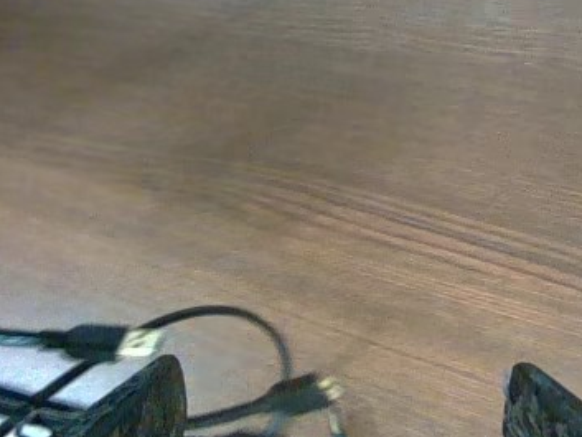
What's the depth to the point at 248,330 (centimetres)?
It's roughly 40.4cm from the lens.
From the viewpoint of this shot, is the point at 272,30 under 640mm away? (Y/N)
Y
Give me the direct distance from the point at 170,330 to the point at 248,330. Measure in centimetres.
About 6.5cm apart.
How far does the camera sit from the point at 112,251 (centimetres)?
Maybe 47.4cm.
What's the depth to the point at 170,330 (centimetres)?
42.6cm.
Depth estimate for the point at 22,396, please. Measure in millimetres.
Depth: 452mm.
